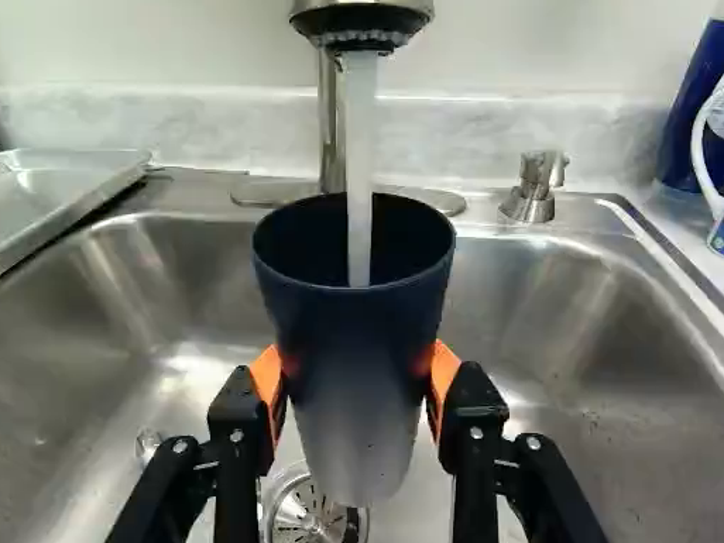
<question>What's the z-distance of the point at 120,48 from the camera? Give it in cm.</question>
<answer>roughly 41 cm</answer>
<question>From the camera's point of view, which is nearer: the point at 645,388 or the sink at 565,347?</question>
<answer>the point at 645,388</answer>
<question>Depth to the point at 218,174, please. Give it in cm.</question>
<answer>roughly 44 cm</answer>
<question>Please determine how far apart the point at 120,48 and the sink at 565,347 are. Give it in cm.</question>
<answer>roughly 62 cm</answer>
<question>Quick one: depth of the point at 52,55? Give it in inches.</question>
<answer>roughly 17 in</answer>
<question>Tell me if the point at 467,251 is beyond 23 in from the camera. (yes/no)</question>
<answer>no</answer>
